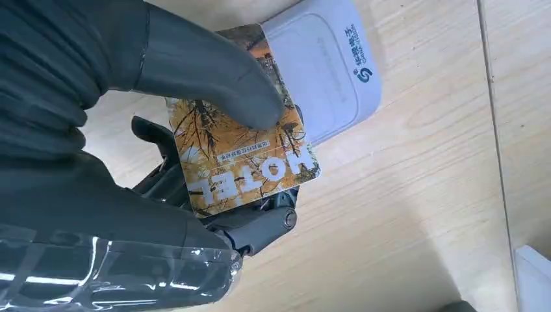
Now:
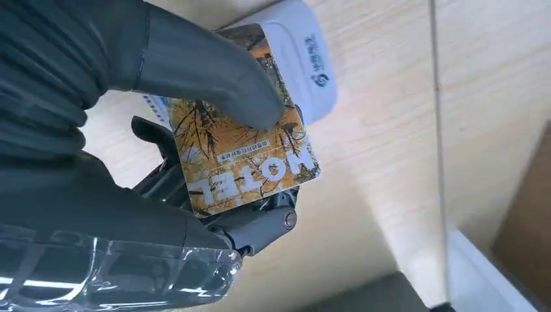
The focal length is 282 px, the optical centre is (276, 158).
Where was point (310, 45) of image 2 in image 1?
[351, 36]
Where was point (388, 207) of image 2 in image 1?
[442, 221]
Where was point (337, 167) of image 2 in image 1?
[383, 176]
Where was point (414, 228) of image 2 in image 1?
[474, 246]
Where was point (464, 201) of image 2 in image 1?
[531, 212]
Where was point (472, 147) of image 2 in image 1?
[535, 146]
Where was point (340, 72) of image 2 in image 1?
[384, 66]
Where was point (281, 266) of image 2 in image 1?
[325, 295]
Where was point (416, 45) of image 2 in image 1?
[462, 33]
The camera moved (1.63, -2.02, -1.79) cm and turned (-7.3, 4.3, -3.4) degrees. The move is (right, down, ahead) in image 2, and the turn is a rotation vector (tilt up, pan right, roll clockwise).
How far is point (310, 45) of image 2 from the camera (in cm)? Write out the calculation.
In image 1: (351, 36)
Lens distortion: small
With the camera's turn undone = (351, 36) rotated by (7.3, -4.3, 3.4) degrees = (341, -2)
Disparity in y = -2 - 45 = -47 px
Pixels from centre = -2 - 158 = -160 px
Depth = (focal length × move down - pixels from centre × move ahead) / disparity = (282 × (-2.02) - (-160) × (-1.79)) / (-47) = (-569.64 - 286.4) / (-47) = -856.04 / (-47) = 18.2 cm
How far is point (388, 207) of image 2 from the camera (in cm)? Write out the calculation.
In image 1: (442, 221)
Lens distortion: small
With the camera's turn undone = (442, 221) rotated by (7.3, -4.3, 3.4) degrees = (409, 191)
Disparity in x = 409 - 388 = 21 px
Pixels from centre = 409 - 276 = 133 px
Depth = (focal length × move right - pixels from centre × move ahead) / disparity = (282 × 1.63 - 133 × (-1.79)) / 21 = (459.66 - (-238.07)) / 21 = 697.73 / 21 = 33.2 cm
